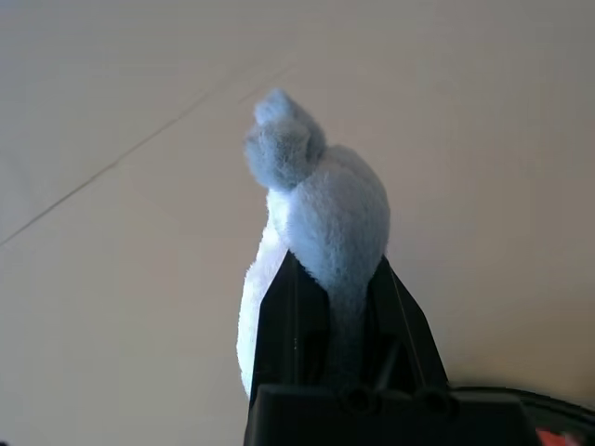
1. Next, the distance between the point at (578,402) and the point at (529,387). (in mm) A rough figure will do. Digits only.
18
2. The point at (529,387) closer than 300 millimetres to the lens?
yes
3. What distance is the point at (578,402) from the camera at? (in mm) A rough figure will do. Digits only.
154
